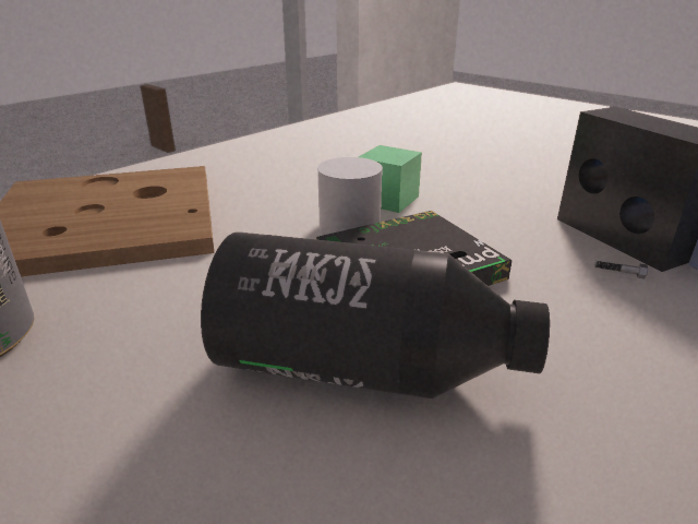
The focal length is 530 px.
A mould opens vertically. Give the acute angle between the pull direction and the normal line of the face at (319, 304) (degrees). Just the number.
49
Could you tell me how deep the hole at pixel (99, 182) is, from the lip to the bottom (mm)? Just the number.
3
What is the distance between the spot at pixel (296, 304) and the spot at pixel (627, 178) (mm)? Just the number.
251
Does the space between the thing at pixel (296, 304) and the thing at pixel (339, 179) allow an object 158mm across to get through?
No
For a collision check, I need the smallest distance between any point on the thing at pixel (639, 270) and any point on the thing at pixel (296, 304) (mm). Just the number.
122
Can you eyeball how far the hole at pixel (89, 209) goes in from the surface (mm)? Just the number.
4
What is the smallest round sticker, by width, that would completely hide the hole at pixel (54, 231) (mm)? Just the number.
15
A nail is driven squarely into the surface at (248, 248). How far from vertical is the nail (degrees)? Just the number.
9
